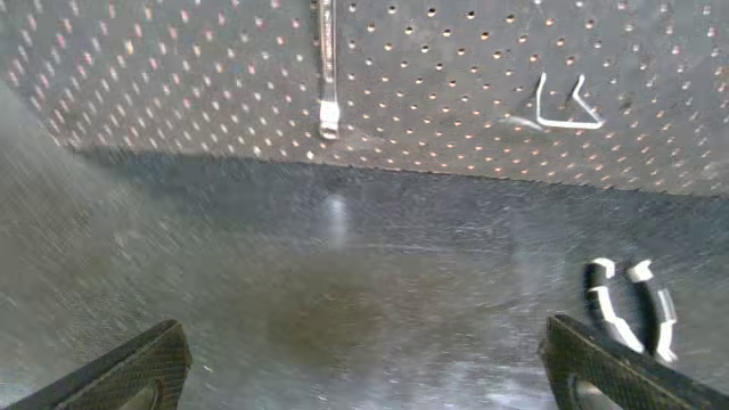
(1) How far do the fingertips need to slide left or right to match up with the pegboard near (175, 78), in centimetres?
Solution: left 16.3 cm
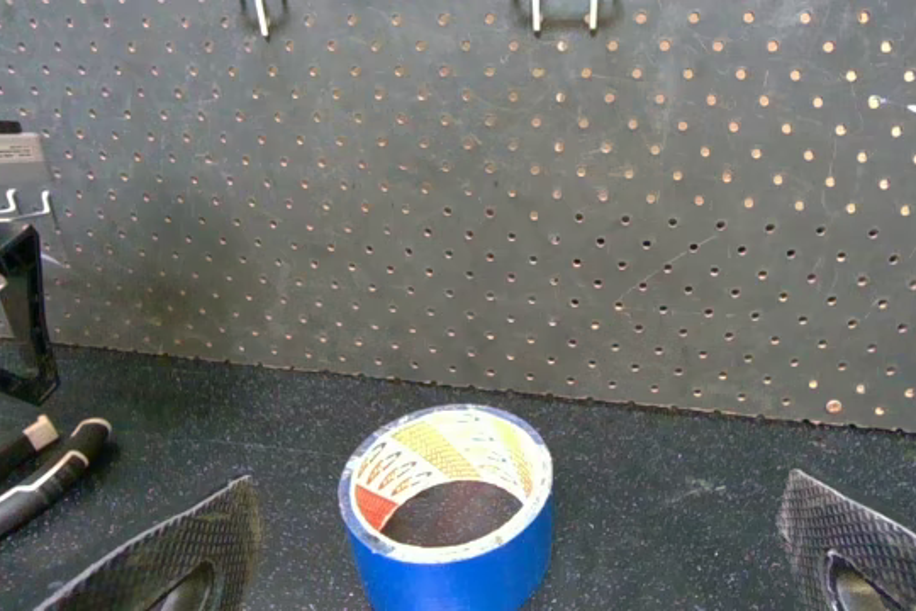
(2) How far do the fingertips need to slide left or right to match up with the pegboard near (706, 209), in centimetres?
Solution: right 9.4 cm
